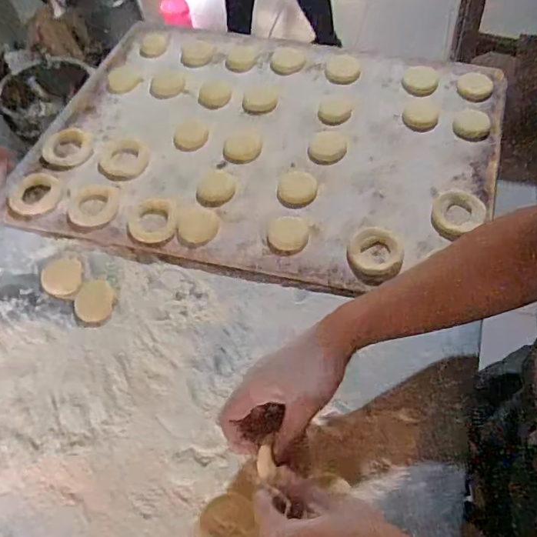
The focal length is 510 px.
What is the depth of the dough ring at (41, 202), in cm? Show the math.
Opposite edges: (8, 196), (61, 196)
Real size ≈ 6.7 cm
Size in pixels = 61 - 8 = 53 px
Distance from the camera = focal length · real size / size in pixels = 510 · 6.7 / 53 = 64.5 cm
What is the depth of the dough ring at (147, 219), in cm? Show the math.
Opposite edges: (127, 221), (177, 221)
Real size ≈ 6.1 cm
Size in pixels = 177 - 127 = 50 px
Distance from the camera = focal length · real size / size in pixels = 510 · 6.1 / 50 = 62.2 cm
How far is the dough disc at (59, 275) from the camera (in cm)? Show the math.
Opposite edges: (40, 277), (83, 277)
Real size ≈ 5.0 cm
Size in pixels = 83 - 40 = 43 px
Distance from the camera = focal length · real size / size in pixels = 510 · 5.0 / 43 = 59.3 cm
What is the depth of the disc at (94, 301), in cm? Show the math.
Opposite edges: (94, 279), (94, 325)
Real size ≈ 5.3 cm
Size in pixels = 325 - 279 = 46 px
Distance from the camera = focal length · real size / size in pixels = 510 · 5.3 / 46 = 58.8 cm
